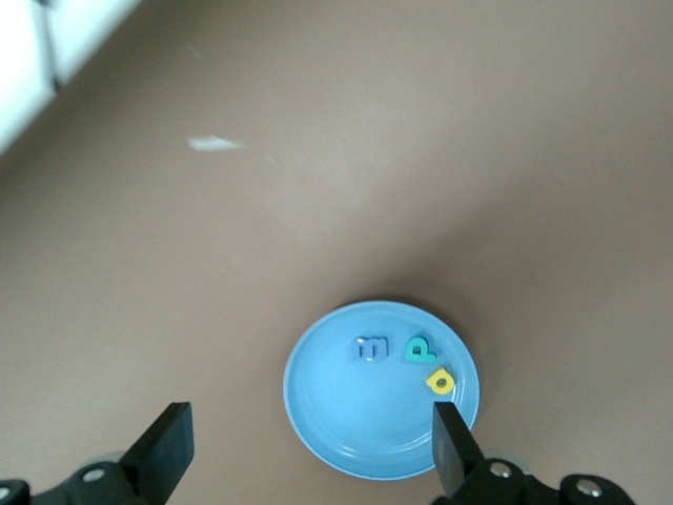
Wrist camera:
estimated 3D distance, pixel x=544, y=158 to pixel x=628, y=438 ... 0.307 m
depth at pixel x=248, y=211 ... 0.417 m
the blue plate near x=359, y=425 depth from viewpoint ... 0.440 m
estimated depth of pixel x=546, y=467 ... 0.438 m
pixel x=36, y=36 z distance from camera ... 0.403 m
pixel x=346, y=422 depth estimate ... 0.440 m
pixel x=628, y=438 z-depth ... 0.425 m
